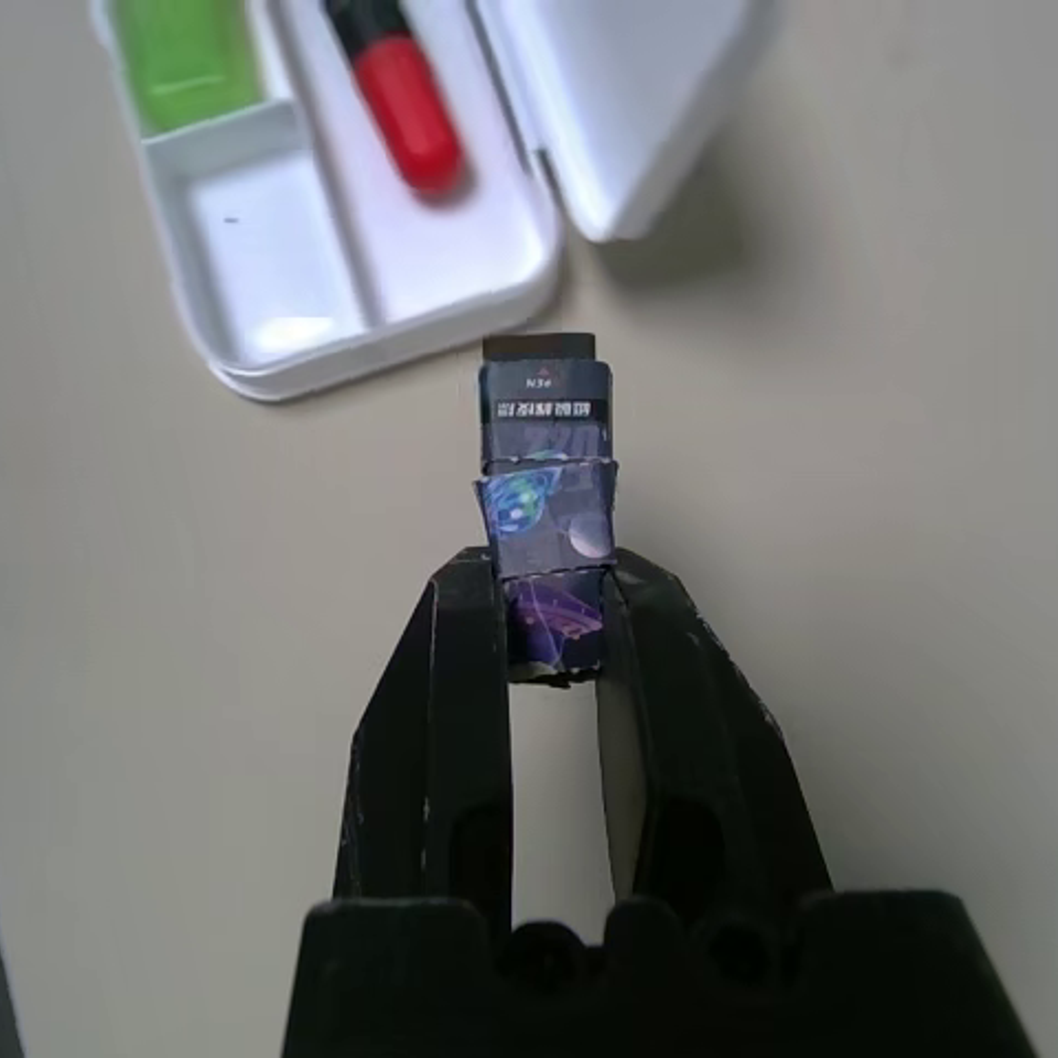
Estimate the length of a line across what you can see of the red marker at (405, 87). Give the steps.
True size ≈ 1.6 cm
Edge pixels: (369, 104), (433, 74)
Apparent size = sqrt((433 - 369)^2 + (104 - 74)^2) = 71 px
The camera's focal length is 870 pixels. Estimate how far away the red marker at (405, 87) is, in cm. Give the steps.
Depth = focal length * true size / apparent size = 870 * 1.6 / 71 = 19.6 cm
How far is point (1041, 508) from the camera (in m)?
0.19
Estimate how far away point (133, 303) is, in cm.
20.7
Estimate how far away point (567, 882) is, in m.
0.19
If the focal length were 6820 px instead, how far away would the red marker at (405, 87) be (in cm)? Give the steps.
Depth = focal length * true size / apparent size = 6820 * 1.6 / 71 = 153.7 cm
